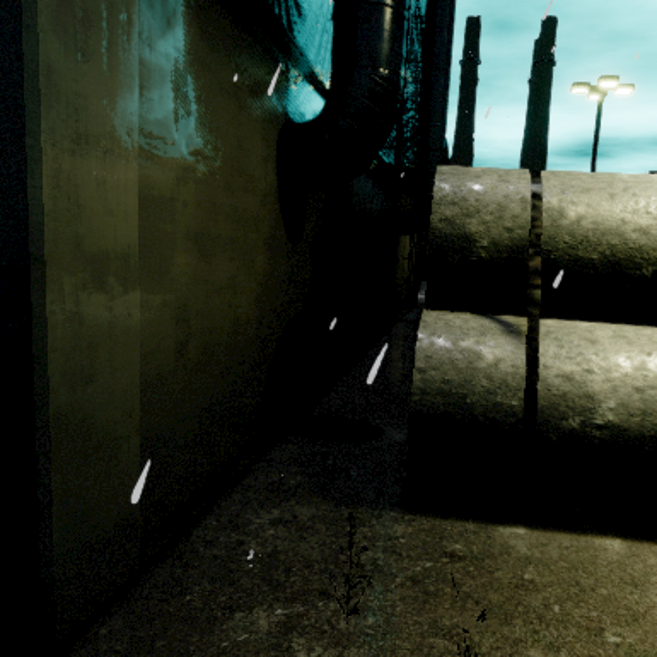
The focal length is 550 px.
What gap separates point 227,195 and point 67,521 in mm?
3570

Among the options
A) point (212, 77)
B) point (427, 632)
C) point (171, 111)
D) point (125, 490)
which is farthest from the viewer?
point (212, 77)

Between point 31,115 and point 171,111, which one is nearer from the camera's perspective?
point 31,115

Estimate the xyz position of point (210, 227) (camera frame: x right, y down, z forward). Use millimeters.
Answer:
(-1145, -996, 5617)

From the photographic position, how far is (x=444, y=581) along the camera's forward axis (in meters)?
4.32

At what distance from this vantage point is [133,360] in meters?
4.13

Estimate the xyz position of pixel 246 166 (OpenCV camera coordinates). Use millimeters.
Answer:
(-897, -1831, 6358)

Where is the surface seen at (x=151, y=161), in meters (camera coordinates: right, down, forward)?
(-1.38, -1.32, 4.52)

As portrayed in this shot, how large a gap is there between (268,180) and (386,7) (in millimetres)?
2563

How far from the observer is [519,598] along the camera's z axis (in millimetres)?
4098

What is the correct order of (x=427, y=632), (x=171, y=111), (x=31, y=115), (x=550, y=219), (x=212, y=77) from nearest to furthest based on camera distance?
(x=31, y=115) → (x=427, y=632) → (x=171, y=111) → (x=212, y=77) → (x=550, y=219)

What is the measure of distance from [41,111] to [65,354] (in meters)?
1.35

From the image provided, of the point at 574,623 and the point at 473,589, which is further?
the point at 473,589

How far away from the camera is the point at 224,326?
612 centimetres

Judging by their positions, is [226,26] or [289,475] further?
[289,475]

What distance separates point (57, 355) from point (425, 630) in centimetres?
301

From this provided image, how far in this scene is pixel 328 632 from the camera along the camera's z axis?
3.74 m

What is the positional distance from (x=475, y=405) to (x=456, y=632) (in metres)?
2.10

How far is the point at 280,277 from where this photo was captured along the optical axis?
25.7 feet

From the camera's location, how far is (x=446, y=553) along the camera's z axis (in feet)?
15.5

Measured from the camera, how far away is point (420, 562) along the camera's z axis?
459 cm

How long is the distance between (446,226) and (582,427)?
2.60 meters

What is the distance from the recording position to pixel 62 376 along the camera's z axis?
3.43 meters
